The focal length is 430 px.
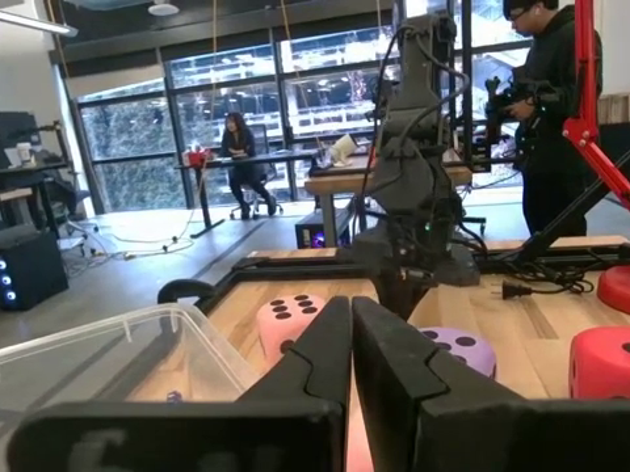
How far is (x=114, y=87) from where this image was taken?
16.906ft

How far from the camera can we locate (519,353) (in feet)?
1.576

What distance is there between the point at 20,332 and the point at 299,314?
3092 mm

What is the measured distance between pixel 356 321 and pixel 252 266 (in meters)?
0.767

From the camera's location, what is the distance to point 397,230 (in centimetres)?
45.8

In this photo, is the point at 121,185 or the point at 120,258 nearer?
the point at 120,258

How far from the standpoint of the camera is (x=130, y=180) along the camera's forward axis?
536.7 centimetres

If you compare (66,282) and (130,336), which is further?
(66,282)

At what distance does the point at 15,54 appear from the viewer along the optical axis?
4704 millimetres

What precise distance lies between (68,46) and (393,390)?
633.2cm

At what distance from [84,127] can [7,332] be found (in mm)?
3318

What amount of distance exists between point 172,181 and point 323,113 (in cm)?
204.2

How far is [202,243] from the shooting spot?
14.009 ft

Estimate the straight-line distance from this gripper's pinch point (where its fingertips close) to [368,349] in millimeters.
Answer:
25

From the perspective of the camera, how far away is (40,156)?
3782mm

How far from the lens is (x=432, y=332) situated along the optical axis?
390mm

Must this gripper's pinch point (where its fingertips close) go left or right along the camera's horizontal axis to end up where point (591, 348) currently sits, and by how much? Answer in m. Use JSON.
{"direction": "right", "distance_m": 0.214}

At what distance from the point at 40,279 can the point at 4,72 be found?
2729 mm

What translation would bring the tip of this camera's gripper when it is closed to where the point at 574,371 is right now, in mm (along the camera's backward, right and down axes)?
(-246, 209, 95)

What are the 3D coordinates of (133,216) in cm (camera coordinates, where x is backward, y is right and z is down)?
(-535.9, -229.7, -24.0)

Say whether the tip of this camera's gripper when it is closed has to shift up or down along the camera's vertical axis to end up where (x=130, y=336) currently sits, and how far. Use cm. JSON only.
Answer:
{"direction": "down", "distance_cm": 5.8}

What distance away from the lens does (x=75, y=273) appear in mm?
3899

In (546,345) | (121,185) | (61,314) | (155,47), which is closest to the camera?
(546,345)

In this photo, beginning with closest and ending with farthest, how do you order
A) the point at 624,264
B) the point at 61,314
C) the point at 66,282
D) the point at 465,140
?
the point at 624,264
the point at 465,140
the point at 61,314
the point at 66,282

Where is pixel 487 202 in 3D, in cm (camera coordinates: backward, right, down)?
(-402.4, 163.6, -31.7)

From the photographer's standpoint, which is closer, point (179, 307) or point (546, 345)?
point (179, 307)

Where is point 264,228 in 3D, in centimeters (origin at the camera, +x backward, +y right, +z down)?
(-447.5, -53.0, -7.5)
